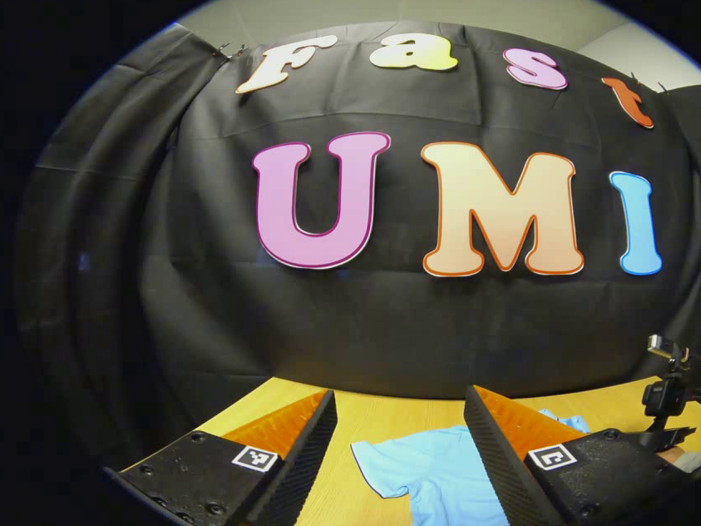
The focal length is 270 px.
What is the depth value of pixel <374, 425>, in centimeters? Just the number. 39.6
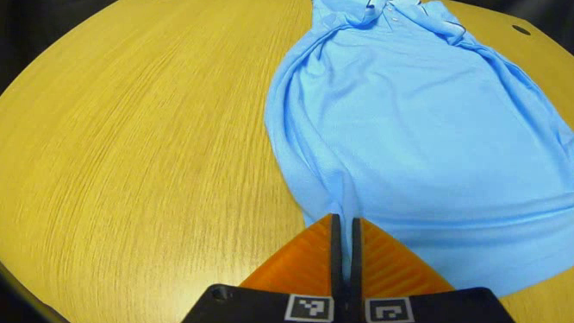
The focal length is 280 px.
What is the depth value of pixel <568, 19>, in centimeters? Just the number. 35.1
